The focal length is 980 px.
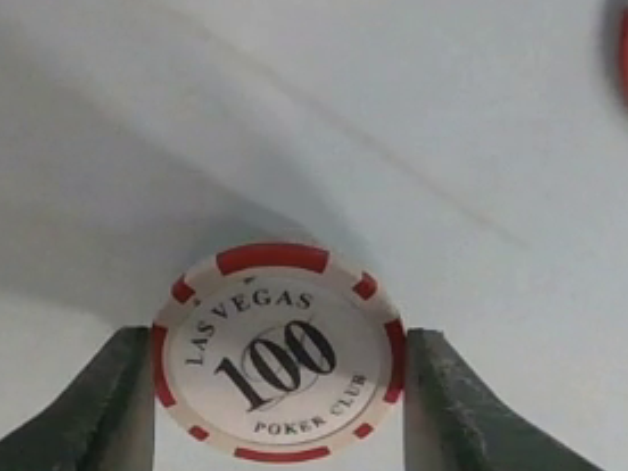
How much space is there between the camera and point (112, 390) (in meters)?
0.11

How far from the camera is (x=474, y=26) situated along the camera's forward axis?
0.444 ft

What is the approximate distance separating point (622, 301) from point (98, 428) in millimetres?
92

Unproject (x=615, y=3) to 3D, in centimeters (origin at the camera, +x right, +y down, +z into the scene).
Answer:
(4.1, -3.2, 13.4)

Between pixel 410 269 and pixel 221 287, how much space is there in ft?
0.10

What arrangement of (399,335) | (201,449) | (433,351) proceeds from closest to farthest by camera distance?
(433,351) → (399,335) → (201,449)

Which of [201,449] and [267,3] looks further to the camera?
[201,449]

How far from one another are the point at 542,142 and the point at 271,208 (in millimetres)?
41

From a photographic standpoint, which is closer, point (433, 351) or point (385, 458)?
point (433, 351)

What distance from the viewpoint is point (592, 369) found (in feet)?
0.54

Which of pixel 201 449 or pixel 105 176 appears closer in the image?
pixel 105 176

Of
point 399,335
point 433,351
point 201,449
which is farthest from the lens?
point 201,449

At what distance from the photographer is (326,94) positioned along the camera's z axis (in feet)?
0.46

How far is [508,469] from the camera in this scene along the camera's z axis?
0.09 metres

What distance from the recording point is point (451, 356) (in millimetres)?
124

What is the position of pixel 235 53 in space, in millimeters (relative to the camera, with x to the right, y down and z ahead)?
(-11, -26, 137)

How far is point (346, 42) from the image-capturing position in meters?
0.14

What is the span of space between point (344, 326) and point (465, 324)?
0.073 feet

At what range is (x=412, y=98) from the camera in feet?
0.46

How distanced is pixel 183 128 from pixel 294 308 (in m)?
0.03

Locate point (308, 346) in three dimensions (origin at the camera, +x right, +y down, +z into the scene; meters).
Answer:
(-0.001, 0.017, 0.151)

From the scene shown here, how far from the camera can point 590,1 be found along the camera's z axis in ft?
0.44

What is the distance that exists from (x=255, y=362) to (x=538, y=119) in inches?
2.21
